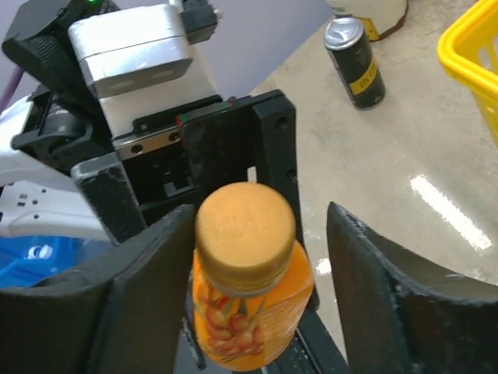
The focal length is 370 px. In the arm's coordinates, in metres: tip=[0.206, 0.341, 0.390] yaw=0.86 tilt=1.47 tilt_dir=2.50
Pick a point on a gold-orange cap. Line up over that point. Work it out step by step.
Gold-orange cap: at (246, 221)
Spot straight below the gripper: (259, 210)
Error right in the picture ≈ -0.002 m
Error up in the picture ≈ -0.006 m
Picture right, in the arm's axes = (cos(yaw), sin(yaw)) = (cos(0.86), sin(0.86)) = (0.652, 0.758)
Picture up, in the arm's axes = (-sin(yaw), cos(yaw)) = (-0.758, 0.652)
Move = error right × picture right + error up × picture up = -0.002 × (0.652, 0.758) + (-0.006) × (-0.758, 0.652) = (0.003, -0.005) m
New position = tip + move = (0.206, 0.341) + (0.003, -0.005) = (0.209, 0.336) m
Distance to move = √(0.003² + (-0.005)²) = 0.006 m
Lined up before moving (within 0.02 m)? 0.006 < 0.02, so yes
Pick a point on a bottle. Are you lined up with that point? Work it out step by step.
Bottle: at (252, 271)
Spot straight below the gripper: (259, 210)
Error right in the picture ≈ -0.001 m
Error up in the picture ≈ -0.025 m
Picture right, in the arm's axes = (cos(yaw), sin(yaw)) = (cos(0.86), sin(0.86)) = (0.652, 0.758)
Picture up, in the arm's axes = (-sin(yaw), cos(yaw)) = (-0.758, 0.652)
Move = error right × picture right + error up × picture up = -0.001 × (0.652, 0.758) + (-0.025) × (-0.758, 0.652) = (0.018, -0.017) m
New position = tip + move = (0.206, 0.341) + (0.018, -0.017) = (0.224, 0.324) m
Distance to move = √(0.018² + (-0.017)²) = 0.025 m
Lined up (within 0.02 m)? 0.025 ≥ 0.02, so no
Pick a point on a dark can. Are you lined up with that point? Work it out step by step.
Dark can: at (346, 40)
Spot straight below the gripper: (259, 210)
Error right in the picture ≈ -0.003 m
Error up in the picture ≈ 0.331 m
Picture right, in the arm's axes = (cos(yaw), sin(yaw)) = (cos(0.86), sin(0.86)) = (0.652, 0.758)
Picture up, in the arm's axes = (-sin(yaw), cos(yaw)) = (-0.758, 0.652)
Move = error right × picture right + error up × picture up = -0.003 × (0.652, 0.758) + 0.331 × (-0.758, 0.652) = (-0.253, 0.214) m
New position = tip + move = (0.206, 0.341) + (-0.253, 0.214) = (-0.047, 0.555) m
Distance to move = √((-0.253)² + 0.214²) = 0.331 m
Lined up (within 0.02 m)? 0.331 ≥ 0.02, so no
